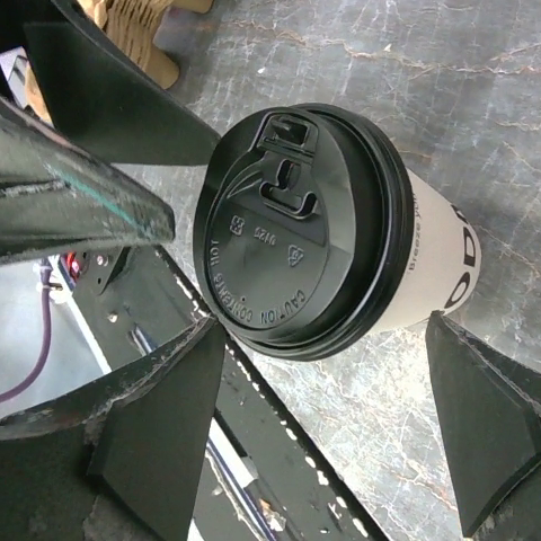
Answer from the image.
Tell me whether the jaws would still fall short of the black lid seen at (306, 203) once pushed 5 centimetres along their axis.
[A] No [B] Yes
[A] No

